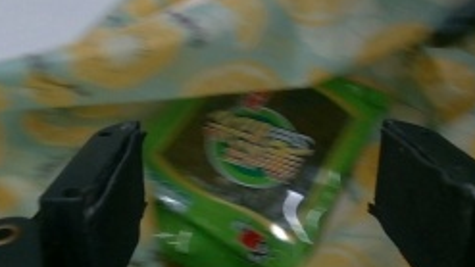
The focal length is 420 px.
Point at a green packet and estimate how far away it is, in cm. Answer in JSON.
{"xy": [252, 152], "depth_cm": 23.5}
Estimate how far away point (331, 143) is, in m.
0.243
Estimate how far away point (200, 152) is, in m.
0.231
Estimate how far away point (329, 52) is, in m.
0.201
